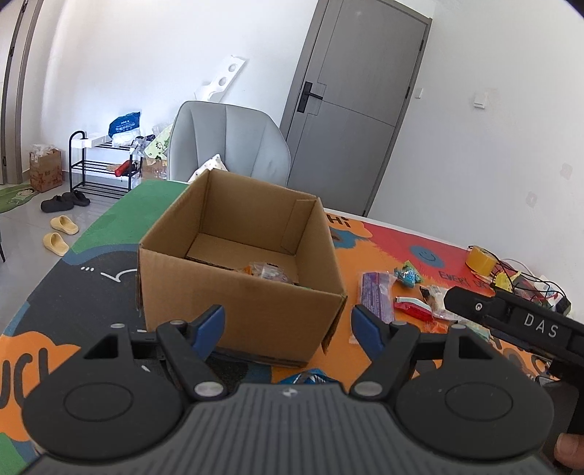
- pixel of the bright cartoon-print mat: 383,241
- pixel 385,410 depth from viewpoint: 50 millimetres.
- measured depth of pixel 384,82: 1676 millimetres.
- the open corrugated cardboard box near 240,255 range from camera: 361 millimetres.
